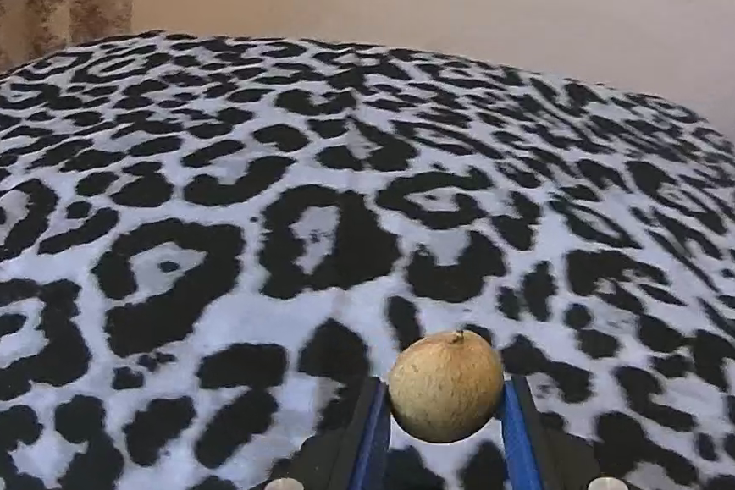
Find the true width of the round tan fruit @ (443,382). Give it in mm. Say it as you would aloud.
Twenty-seven millimetres

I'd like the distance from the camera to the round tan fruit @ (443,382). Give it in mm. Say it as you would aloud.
One hundred twelve millimetres

